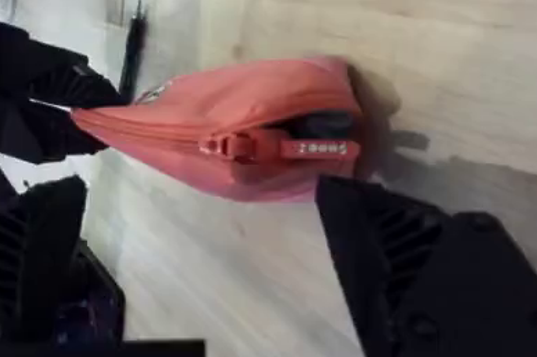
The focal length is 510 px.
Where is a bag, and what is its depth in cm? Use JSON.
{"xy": [245, 129], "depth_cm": 23.7}
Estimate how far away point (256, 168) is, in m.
0.237
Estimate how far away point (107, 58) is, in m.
0.557
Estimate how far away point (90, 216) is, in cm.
64.6
